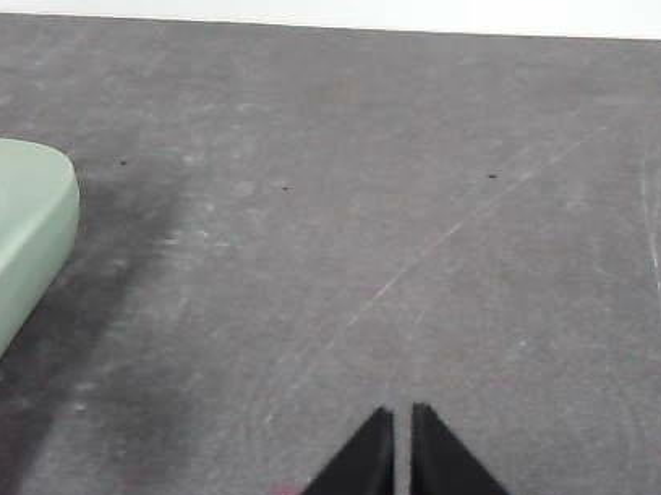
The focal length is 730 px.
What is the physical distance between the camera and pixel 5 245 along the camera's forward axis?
28.2 cm

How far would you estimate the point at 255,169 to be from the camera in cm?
44.8

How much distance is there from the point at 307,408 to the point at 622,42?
0.537 m

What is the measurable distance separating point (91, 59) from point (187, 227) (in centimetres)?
27.7

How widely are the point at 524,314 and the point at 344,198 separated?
0.444 ft

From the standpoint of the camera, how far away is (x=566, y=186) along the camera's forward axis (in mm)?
431

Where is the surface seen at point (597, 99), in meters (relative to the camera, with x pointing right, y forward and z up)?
(0.204, 0.546, 0.114)

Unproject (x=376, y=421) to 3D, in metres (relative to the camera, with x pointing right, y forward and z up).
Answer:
(0.007, 0.115, -0.028)

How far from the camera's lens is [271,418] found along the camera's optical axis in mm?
279

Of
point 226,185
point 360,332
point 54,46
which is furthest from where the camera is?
point 54,46

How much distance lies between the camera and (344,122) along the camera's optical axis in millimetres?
507

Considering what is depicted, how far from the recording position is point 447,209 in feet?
1.340

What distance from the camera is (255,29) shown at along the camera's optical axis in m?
0.676

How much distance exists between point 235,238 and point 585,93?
0.323m

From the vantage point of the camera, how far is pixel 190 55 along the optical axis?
614 millimetres

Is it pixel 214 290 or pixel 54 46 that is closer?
pixel 214 290

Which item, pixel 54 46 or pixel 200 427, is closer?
pixel 200 427

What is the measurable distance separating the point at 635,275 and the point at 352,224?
14.9cm

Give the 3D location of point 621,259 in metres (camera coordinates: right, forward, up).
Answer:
(0.149, 0.365, -0.006)

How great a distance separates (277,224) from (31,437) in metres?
0.166

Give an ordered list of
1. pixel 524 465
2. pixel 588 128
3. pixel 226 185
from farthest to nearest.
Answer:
pixel 588 128
pixel 226 185
pixel 524 465

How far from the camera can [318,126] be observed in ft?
1.637

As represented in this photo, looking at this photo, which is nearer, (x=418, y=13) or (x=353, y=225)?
(x=353, y=225)
